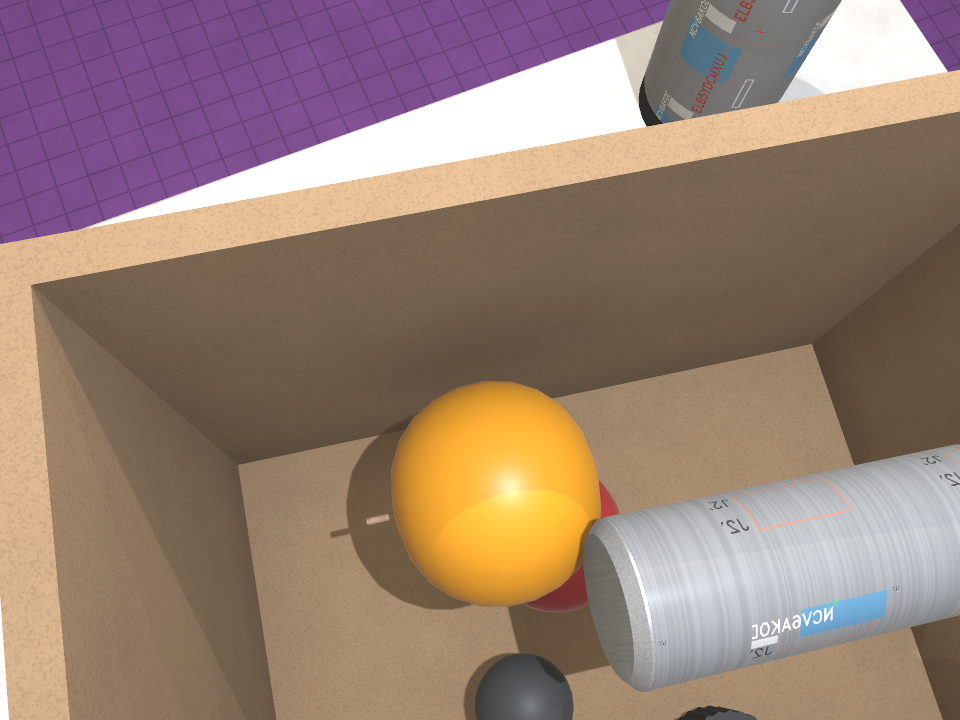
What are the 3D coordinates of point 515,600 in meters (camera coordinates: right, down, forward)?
(0.012, 0.079, 0.300)

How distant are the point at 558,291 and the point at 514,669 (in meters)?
0.16

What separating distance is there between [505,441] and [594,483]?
3.7 centimetres

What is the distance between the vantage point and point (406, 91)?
3.867 ft

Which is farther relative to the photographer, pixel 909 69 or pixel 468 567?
pixel 909 69

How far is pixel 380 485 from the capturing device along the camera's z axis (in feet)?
1.35

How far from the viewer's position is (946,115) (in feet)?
0.75

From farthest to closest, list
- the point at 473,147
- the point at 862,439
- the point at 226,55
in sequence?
the point at 226,55
the point at 473,147
the point at 862,439

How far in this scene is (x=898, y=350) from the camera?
368mm

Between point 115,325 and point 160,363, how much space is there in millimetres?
35

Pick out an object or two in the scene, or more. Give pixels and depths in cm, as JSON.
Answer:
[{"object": "ball", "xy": [523, 690], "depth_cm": 35.2}]

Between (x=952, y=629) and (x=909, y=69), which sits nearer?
(x=952, y=629)

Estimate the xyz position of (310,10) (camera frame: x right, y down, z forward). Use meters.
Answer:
(-0.225, -0.464, 1.210)

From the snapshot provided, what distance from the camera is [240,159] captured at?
1140 mm

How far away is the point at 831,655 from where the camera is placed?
39.8 centimetres

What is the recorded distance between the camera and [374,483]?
41.2 centimetres

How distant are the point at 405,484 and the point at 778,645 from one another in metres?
0.12

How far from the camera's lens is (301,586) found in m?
0.40
